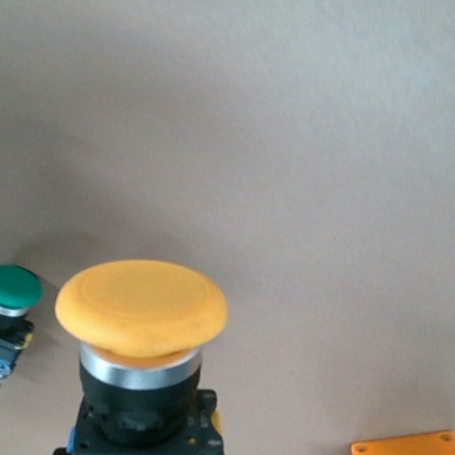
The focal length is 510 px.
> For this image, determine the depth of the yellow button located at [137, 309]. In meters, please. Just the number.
0.111
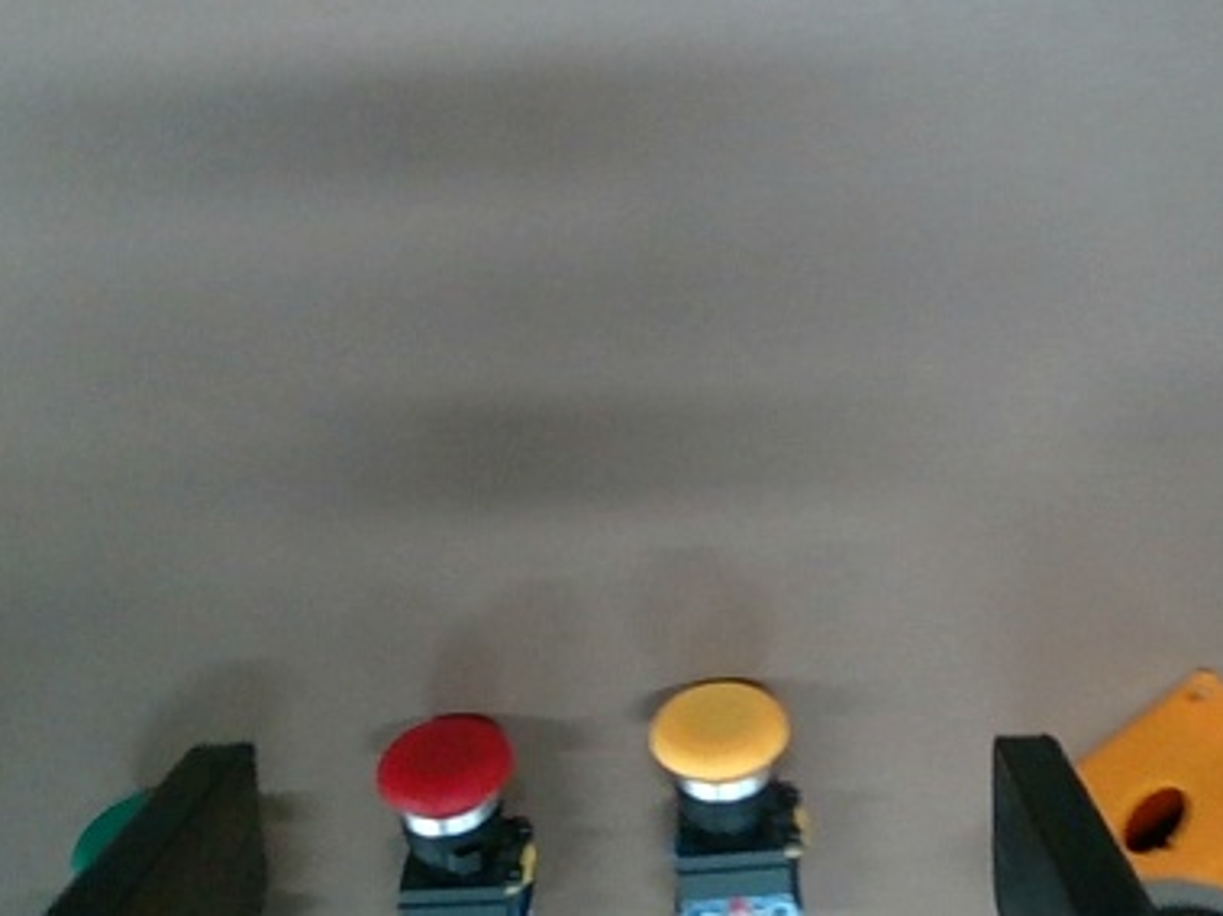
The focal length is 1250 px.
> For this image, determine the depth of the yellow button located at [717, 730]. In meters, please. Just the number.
0.349
